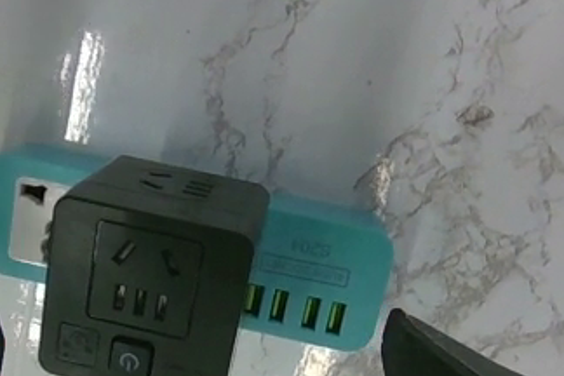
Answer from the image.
Is the end effector's horizontal position to the left of the black cube plug?
Answer:
no
Robot gripper question: is the small switch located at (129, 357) more than 9 centimeters from the fingertips in a straight line?
Answer:
no
in the photo, does the black cube plug have to go down or up to get to the small switch?
Answer:
down
